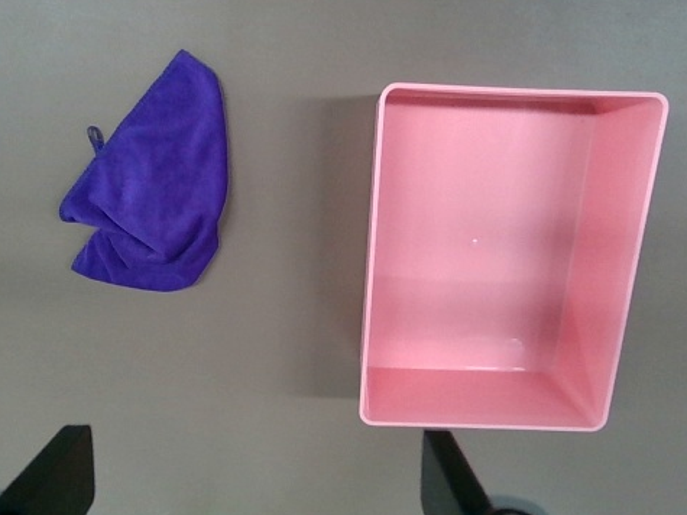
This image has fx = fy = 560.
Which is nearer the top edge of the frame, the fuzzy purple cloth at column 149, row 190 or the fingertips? The fuzzy purple cloth at column 149, row 190
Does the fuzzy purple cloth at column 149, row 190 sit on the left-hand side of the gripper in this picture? Yes
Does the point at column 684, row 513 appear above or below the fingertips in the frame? Below
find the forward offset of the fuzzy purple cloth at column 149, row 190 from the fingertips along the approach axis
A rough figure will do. 42 centimetres
